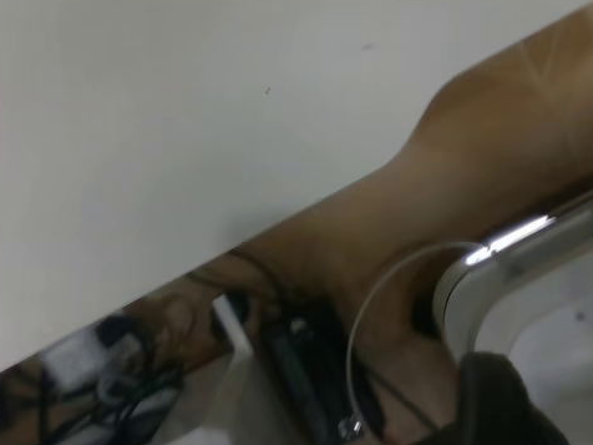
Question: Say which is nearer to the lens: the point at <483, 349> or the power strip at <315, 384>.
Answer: I'd say the point at <483, 349>.

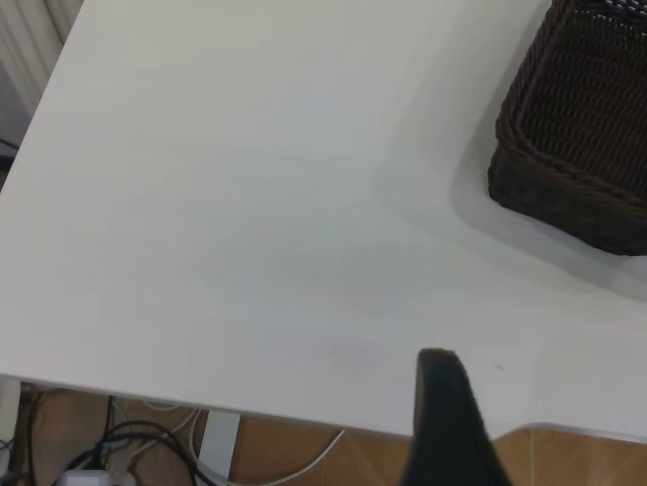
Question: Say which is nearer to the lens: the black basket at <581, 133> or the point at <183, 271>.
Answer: I'd say the point at <183, 271>.

